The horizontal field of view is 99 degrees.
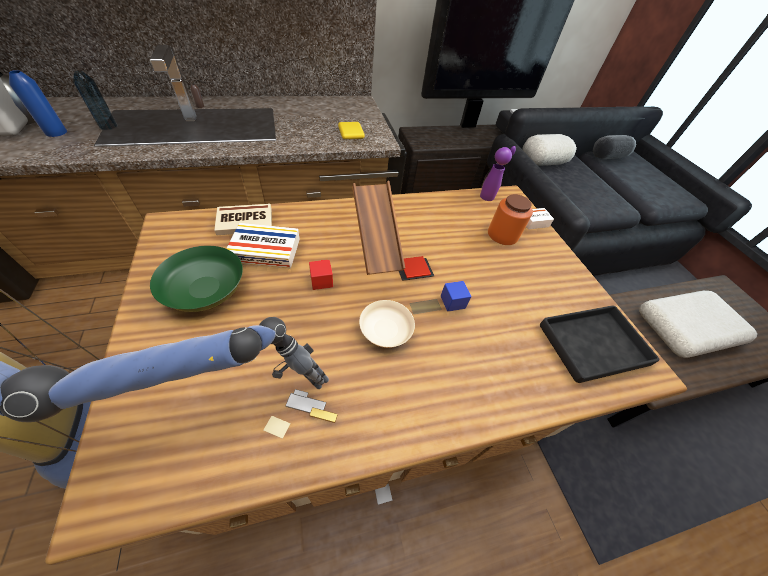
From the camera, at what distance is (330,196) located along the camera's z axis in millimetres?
2461

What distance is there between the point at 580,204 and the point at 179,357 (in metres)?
2.843

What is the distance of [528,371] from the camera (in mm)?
1282

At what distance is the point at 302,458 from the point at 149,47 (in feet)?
9.001

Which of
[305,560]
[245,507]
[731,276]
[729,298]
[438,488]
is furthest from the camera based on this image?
[731,276]

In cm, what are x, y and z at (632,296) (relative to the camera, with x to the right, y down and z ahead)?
(173.8, 5.9, 229.9)

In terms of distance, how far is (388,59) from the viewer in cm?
314.0

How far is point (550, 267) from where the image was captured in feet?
5.463

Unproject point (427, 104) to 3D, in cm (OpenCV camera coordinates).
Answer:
(47.2, -199.0, 356.5)

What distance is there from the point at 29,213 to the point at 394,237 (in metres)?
2.361

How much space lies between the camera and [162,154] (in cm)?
194.1

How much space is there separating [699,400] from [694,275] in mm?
1423

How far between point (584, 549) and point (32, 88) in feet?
12.560

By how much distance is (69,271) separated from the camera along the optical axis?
2.412 meters

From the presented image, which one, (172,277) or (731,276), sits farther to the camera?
(731,276)

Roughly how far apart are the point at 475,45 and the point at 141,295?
299.6cm

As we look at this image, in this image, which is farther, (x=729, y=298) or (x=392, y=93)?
(x=392, y=93)

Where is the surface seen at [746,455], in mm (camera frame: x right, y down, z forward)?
(2300, 1063, 2086)

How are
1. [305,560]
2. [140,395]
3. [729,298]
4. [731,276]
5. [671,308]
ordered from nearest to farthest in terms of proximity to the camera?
[140,395] → [305,560] → [671,308] → [729,298] → [731,276]

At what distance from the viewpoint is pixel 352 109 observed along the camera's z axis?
255.6cm

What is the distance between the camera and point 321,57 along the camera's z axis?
2.459 meters

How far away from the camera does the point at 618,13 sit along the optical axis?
3335mm

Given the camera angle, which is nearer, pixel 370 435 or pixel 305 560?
pixel 370 435
